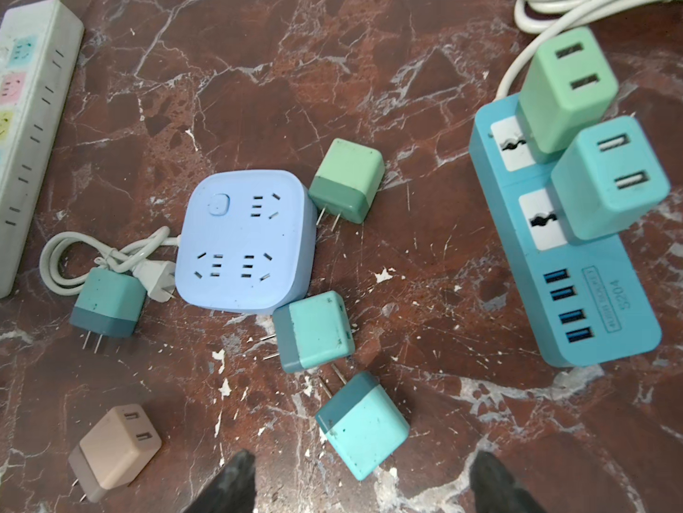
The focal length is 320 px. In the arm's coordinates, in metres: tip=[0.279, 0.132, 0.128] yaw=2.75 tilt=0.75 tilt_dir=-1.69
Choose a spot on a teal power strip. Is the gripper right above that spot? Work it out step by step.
Teal power strip: at (569, 245)
Going straight down, the gripper lands at: (396, 418)
Offset right in the image ≈ 0.102 m
Offset up in the image ≈ 0.089 m
Image right, in the arm's axes = (cos(yaw), sin(yaw)) = (cos(2.75), sin(2.75)) = (-0.924, 0.382)
Image up, in the arm's axes = (-sin(yaw), cos(yaw)) = (-0.382, -0.924)
Move = offset right × image right + offset up × image up = 0.102 × (-0.924, 0.382) + 0.089 × (-0.382, -0.924) = (-0.128, -0.043) m
Target = tip + move = (0.279, 0.132) + (-0.128, -0.043) = (0.151, 0.089) m
Distance to move = √((-0.128)² + (-0.043)²) = 0.135 m
Lined up (within 0.02 m)? 0.135 ≥ 0.02, so no
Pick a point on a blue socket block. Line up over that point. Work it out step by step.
Blue socket block: at (247, 239)
Going straight down, the gripper lands at: (396, 418)
Offset right in the image ≈ -0.102 m
Offset up in the image ≈ 0.111 m
Image right, in the arm's axes = (cos(yaw), sin(yaw)) = (cos(2.75), sin(2.75)) = (-0.924, 0.382)
Image up, in the arm's axes = (-sin(yaw), cos(yaw)) = (-0.382, -0.924)
Move = offset right × image right + offset up × image up = -0.102 × (-0.924, 0.382) + 0.111 × (-0.382, -0.924) = (0.052, -0.142) m
Target = tip + move = (0.279, 0.132) + (0.052, -0.142) = (0.331, -0.010) m
Distance to move = √(0.052² + (-0.142)²) = 0.151 m
Already lined up (within 0.02 m)? 0.151 ≥ 0.02, so no
